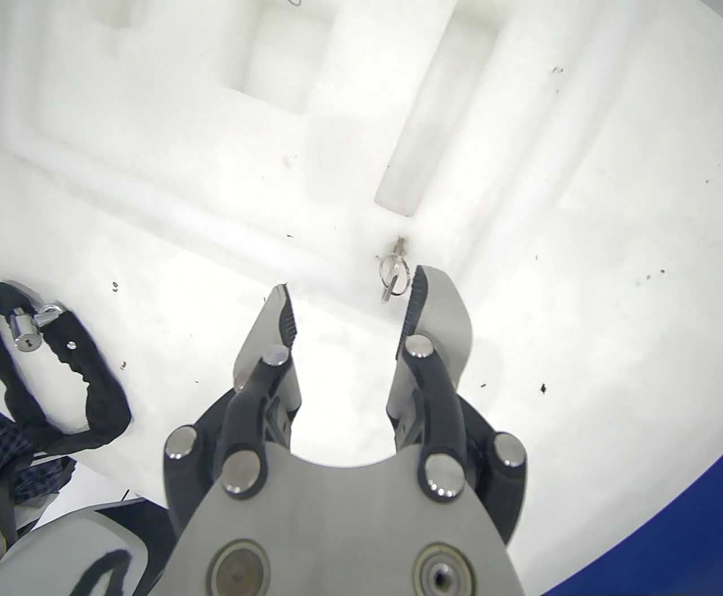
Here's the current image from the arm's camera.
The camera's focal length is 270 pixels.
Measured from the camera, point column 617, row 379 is 18.3 cm away.
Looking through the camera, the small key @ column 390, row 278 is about 15.7 cm away.
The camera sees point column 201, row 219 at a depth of 19.0 cm.
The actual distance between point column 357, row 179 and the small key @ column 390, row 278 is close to 5.7 cm.
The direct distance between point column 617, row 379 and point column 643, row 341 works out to 3.3 cm.
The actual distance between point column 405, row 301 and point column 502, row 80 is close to 13.1 cm.
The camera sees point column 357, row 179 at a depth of 14.1 cm.
